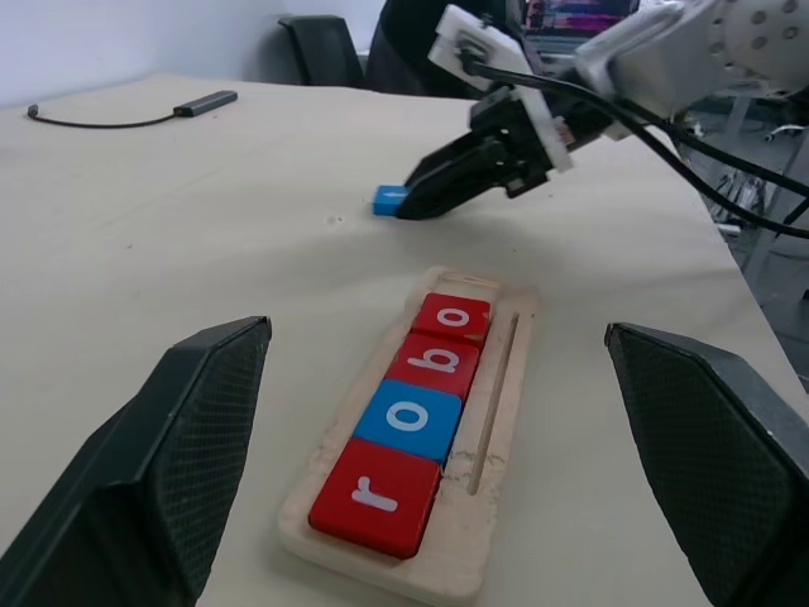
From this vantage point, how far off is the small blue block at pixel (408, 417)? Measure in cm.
16.5 cm
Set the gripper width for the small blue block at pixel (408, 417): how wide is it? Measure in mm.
30 mm
